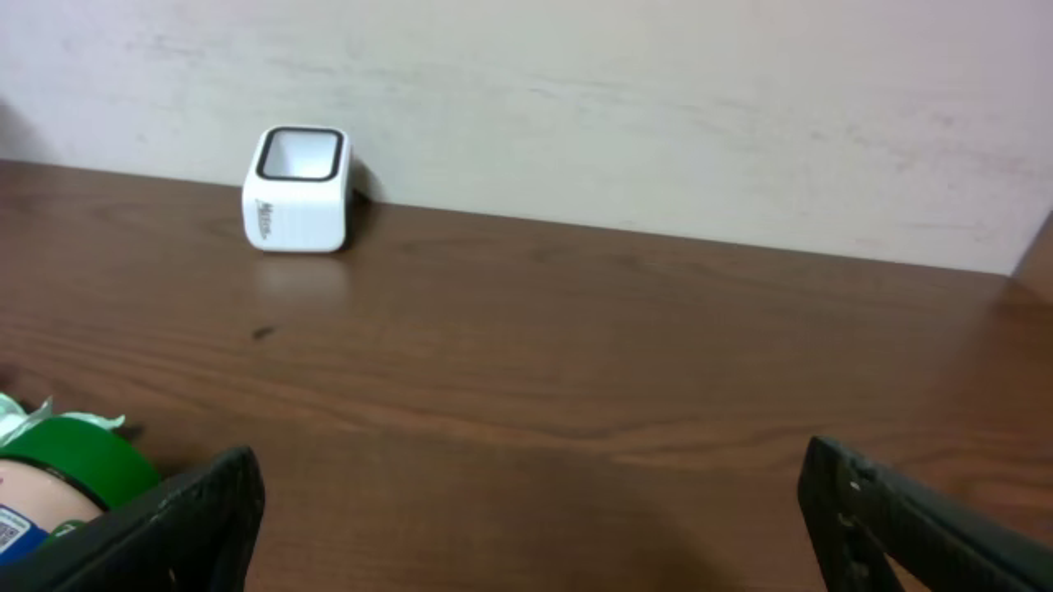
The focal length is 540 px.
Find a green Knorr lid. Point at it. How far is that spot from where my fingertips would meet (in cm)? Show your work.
Where the fingertips would meet: pixel (520, 489), depth ≈ 9.5 cm
Green Knorr lid: pixel (63, 444), depth ≈ 21.3 cm
Forward = object depth − fingertip depth = 21.3 − 9.5 = 11.8 cm
Right of the fingertips ≈ -18.4 cm
Down from the fingertips ≈ 2.6 cm
Total distance = √(forward² + right² + down²) = √(11.8² + (-18.4)² + 2.6²) = 22.0 cm
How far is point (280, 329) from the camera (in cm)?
39.3
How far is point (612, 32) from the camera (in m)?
0.511
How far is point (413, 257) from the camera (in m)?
0.505
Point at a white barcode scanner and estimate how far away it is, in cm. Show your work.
Location: (293, 191)
Edge pixels: (244, 189), (346, 189)
Apparent size = 346 − 244 = 102 px
True size ≈ 8.6 cm
Depth = focal length × true size ÷ apparent size = 540 × 8.6 ÷ 102 = 45.5 cm
